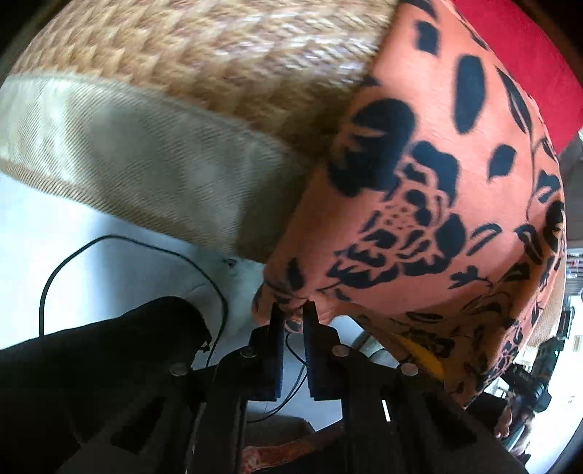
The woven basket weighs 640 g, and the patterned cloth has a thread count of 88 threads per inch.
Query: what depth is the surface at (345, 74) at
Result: The surface at (345, 74) sits about 2.4 inches away.
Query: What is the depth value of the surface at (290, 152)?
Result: About 3.1 inches.
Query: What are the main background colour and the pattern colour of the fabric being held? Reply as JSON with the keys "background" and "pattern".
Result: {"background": "orange", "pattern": "black"}
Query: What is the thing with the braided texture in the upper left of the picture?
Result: It is a woven basket with a smooth fabric-like band along its edge.
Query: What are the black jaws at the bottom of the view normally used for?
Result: Gripping and picking up objects
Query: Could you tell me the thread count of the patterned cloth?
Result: The patterned cloth has a thread count of 88 threads per inch.
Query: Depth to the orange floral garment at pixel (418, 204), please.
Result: That's 3.1 inches.
